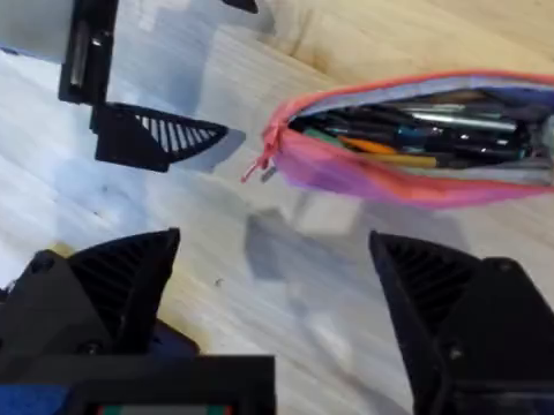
does the surface at (x=95, y=166) sit closer to the lens than the pink bag @ (x=419, y=180) does
1. Yes
2. No

2

Find the depth of the surface at (x=121, y=152).
1. 141 mm
2. 298 mm

2

Which one is closer to the lens, the surface at (x=367, y=271) or the surface at (x=91, y=62), in this image?
1. the surface at (x=367, y=271)
2. the surface at (x=91, y=62)

2

Depth to the surface at (x=451, y=57), please.
1. 203 mm
2. 358 mm
3. 632 mm

2

What's the depth to the surface at (x=279, y=334)?
1. 159 mm
2. 253 mm
3. 645 mm
4. 404 mm

4

How far off is the surface at (x=126, y=210) from whoever took this picture?
1. 426 mm
2. 1589 mm
3. 221 mm
4. 823 mm

1

